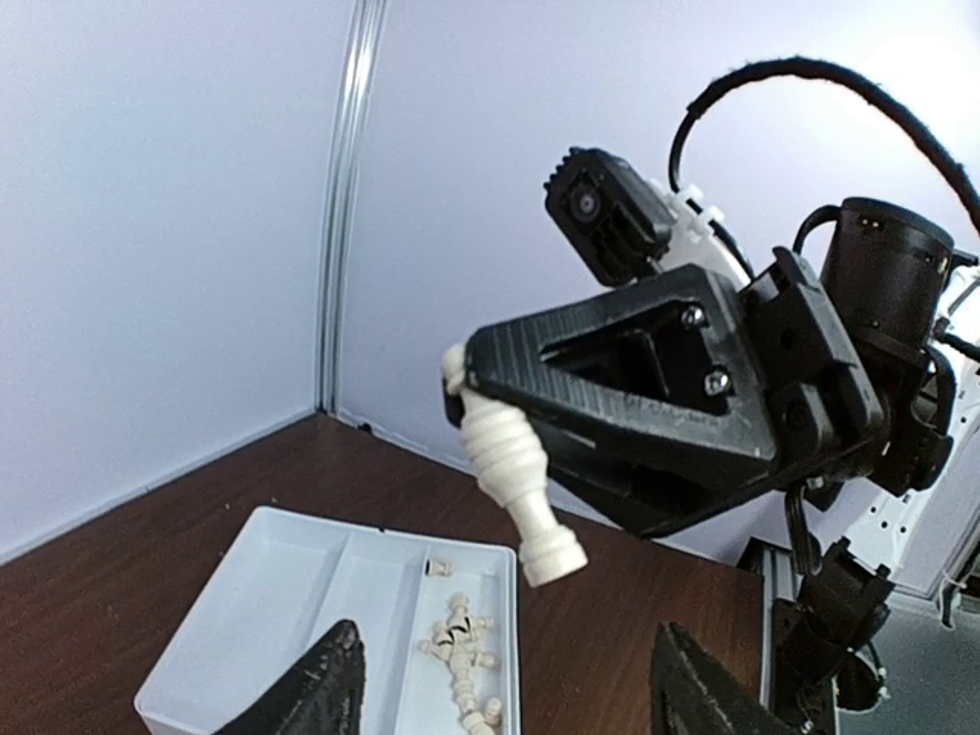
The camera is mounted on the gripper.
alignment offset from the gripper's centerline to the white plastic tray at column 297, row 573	Left 21.0 cm and down 27.8 cm
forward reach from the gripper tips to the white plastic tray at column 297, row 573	27.9 cm
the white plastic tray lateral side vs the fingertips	Left
